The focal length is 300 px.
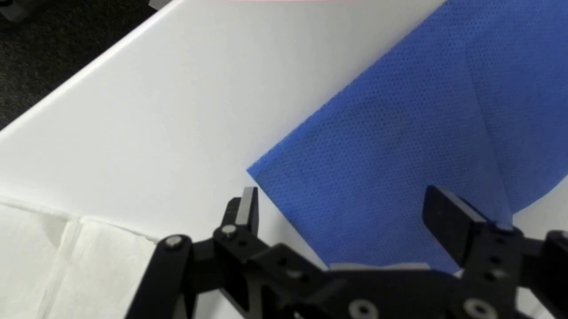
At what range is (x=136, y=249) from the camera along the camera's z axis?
0.610ft

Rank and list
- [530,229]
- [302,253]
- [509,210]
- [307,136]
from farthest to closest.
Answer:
[530,229] → [509,210] → [302,253] → [307,136]

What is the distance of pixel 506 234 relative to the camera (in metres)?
0.104

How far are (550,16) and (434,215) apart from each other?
0.235 metres

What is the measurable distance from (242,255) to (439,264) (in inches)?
10.96

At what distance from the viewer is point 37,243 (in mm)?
164

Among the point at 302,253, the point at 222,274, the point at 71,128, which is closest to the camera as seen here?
the point at 222,274

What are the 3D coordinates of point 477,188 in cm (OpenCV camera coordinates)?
(18.7, 2.8, 28.8)

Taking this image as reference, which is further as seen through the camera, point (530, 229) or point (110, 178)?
point (530, 229)

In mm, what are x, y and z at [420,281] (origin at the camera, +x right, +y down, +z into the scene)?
(38, 33, 82)

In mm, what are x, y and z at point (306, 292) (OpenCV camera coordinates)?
(7, 34, 77)

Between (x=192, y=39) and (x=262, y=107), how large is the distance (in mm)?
58

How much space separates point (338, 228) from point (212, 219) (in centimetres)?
10.4

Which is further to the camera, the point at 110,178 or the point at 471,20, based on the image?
the point at 471,20

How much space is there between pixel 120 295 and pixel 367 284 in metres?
0.167

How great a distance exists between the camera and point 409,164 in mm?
253

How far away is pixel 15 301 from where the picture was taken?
0.558 ft

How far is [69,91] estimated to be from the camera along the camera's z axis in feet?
0.531

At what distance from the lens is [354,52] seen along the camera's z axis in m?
0.210

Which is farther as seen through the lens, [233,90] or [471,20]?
[471,20]

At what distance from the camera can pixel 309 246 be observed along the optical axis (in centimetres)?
24.4

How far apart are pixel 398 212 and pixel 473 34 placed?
15.3 centimetres

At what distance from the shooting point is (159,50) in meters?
0.170
